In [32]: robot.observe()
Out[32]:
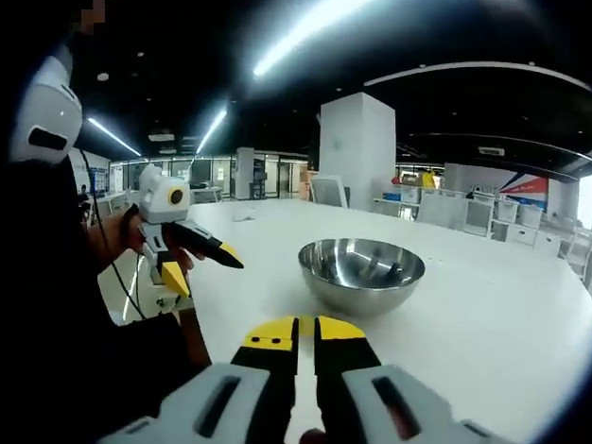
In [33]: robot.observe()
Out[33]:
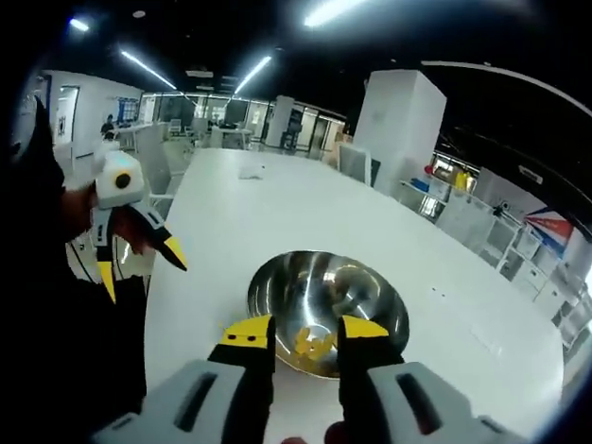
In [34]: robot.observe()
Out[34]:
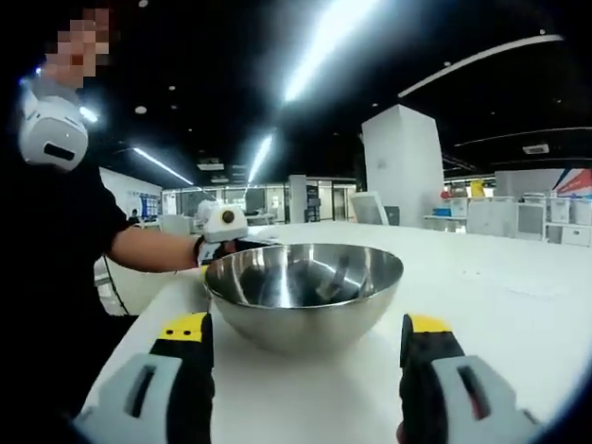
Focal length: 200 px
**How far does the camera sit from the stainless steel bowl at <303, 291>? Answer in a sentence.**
The camera's distance to the stainless steel bowl at <303, 291> comes out to 22.7 cm.

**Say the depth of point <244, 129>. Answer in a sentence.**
The scene depth at point <244, 129> is 376.8 cm.

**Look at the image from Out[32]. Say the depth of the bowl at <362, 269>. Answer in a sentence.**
The camera sees the bowl at <362, 269> at a depth of 32.7 cm.

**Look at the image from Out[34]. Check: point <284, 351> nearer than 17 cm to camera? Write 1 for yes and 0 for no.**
1

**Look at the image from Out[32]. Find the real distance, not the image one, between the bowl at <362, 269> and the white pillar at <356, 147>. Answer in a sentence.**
The segment joining the bowl at <362, 269> and the white pillar at <356, 147> has a length of 304.3 cm.

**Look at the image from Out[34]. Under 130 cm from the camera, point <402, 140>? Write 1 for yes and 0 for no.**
0

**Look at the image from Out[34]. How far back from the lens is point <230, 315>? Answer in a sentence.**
The z-distance from the camera to point <230, 315> is 11.8 cm.

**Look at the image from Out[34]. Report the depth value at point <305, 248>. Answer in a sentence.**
The range from the camera to point <305, 248> is 26.3 cm.

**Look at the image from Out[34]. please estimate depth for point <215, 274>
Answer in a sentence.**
The z-distance from the camera to point <215, 274> is 18.6 cm.

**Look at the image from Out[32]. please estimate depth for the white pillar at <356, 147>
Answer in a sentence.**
Seen from the camera, the white pillar at <356, 147> lies at a depth of 294.3 cm.

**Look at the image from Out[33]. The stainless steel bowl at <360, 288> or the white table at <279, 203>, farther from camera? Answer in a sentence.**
Measured from the camera, the farther of the stainless steel bowl at <360, 288> and the white table at <279, 203> is the white table.

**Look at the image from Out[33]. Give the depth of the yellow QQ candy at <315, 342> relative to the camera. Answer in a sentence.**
The camera's distance to the yellow QQ candy at <315, 342> comes out to 22.7 cm.

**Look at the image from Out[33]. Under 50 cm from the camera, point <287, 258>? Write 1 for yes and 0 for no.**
1

